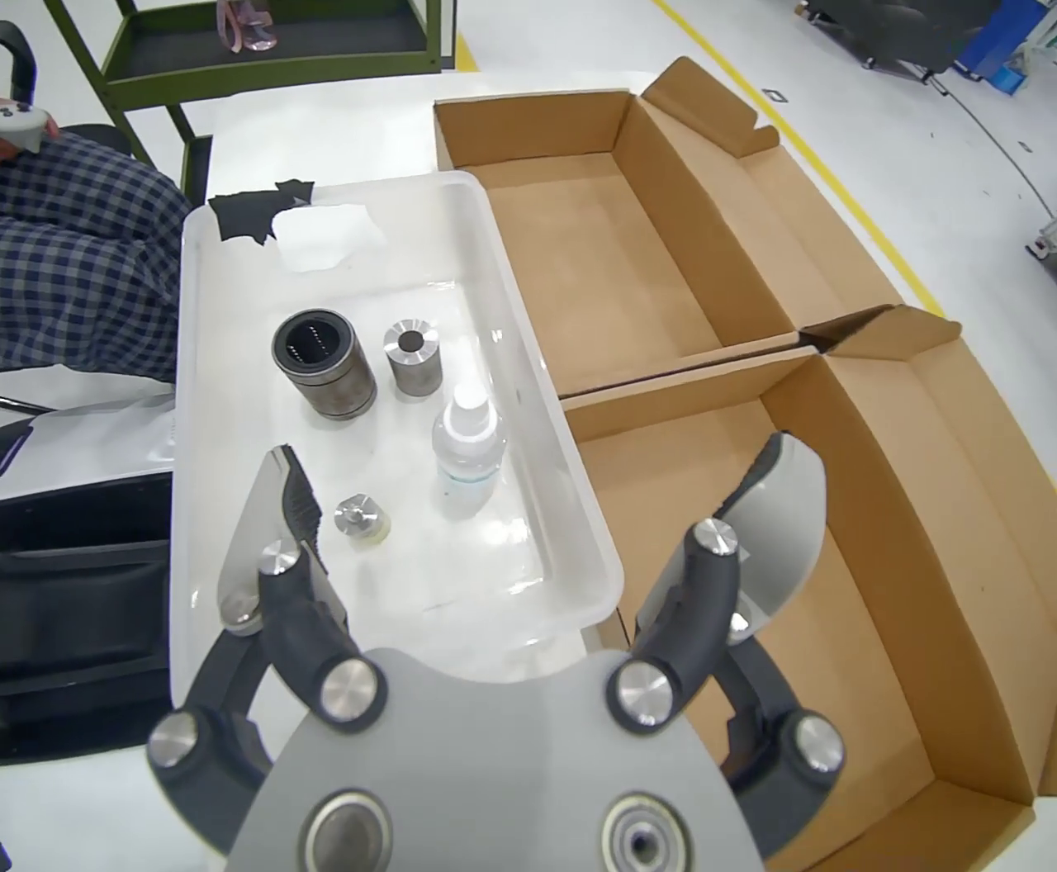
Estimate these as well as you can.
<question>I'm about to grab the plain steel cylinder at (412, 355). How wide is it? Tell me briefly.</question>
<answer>Best guess: 3.5 cm.</answer>
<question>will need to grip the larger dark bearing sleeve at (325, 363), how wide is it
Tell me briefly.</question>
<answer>Approximately 4.9 cm.</answer>
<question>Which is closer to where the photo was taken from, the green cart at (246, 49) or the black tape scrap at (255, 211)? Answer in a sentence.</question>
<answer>Pretty sure it's the black tape scrap.</answer>
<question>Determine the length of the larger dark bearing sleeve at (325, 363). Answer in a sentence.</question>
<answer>That's around 8.1 cm.</answer>
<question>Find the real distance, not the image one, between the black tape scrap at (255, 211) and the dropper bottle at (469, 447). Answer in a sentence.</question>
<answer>That's roughly 22.5 cm.</answer>
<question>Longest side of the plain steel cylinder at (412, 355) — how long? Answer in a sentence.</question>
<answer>It's about 5.8 cm long.</answer>
